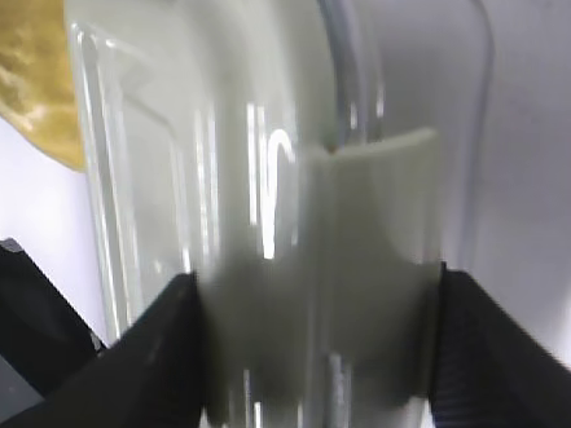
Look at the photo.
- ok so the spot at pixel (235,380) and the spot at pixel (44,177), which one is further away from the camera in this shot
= spot at pixel (44,177)
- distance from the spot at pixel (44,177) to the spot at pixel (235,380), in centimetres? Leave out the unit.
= 31.4
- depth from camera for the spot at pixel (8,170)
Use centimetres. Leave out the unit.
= 45.2
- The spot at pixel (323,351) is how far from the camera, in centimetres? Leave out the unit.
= 9.8
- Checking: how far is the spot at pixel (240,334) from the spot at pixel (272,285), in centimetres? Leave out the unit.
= 1.3
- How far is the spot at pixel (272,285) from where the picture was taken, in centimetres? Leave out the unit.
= 9.8
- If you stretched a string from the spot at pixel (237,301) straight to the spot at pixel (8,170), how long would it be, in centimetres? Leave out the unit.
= 39.5
